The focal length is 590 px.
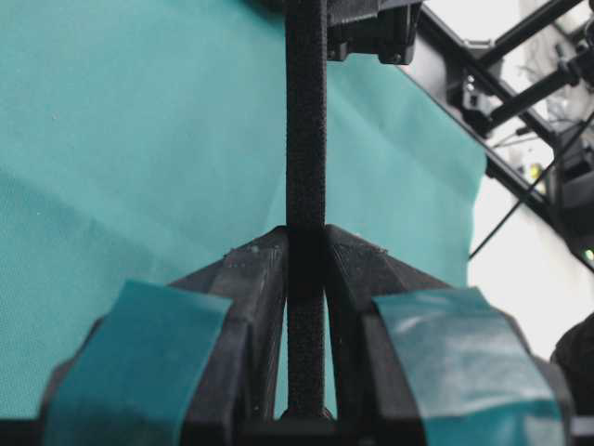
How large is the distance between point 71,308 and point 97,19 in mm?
224

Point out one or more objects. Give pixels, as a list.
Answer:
- strip [304, 111]

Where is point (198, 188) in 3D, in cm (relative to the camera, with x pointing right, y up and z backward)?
(-6.1, 2.2, -40.8)

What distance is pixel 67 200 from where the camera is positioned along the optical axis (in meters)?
0.340

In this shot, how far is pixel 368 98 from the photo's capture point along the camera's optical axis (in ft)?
1.966

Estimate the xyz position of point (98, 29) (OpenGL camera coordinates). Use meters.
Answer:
(-0.134, 0.136, -0.421)

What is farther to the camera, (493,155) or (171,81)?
(493,155)

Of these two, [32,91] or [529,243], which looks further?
[529,243]

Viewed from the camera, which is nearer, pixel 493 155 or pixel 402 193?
pixel 402 193

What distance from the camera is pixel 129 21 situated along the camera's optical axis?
0.444 m

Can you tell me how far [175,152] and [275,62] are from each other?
17.4 cm

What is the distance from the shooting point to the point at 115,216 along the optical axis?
0.356 metres

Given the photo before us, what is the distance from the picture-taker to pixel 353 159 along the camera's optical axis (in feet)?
1.779

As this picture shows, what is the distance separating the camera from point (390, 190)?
55.7 cm

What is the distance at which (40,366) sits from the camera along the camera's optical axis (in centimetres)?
28.8

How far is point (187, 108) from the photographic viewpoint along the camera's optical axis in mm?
438

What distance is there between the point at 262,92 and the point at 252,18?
91 millimetres

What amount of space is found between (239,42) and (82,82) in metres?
0.174
